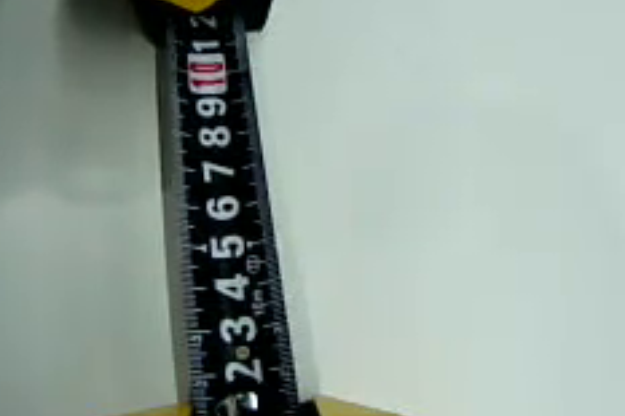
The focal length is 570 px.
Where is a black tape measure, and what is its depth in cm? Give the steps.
Pixel: (229, 299)
Endpoints: (173, 245), (275, 235)
Size in the image = √((275 - 173)² + (245 - 235)²) = 102 px
Actual size ≈ 2.3 cm
Depth = focal length · actual size / size in the image = 570 · 2.3 / 102 = 12.9 cm
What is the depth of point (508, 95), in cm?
16.1
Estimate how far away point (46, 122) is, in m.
0.164
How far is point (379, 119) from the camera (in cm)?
15.9
